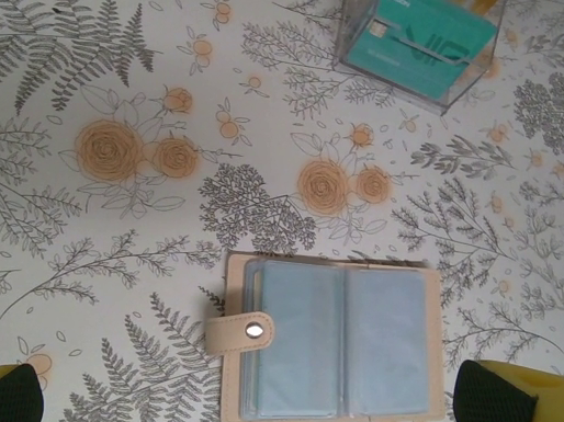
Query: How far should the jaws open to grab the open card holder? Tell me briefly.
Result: Around 10.1 cm, I'd say.
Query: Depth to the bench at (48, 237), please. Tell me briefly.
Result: It's about 24.4 cm away.
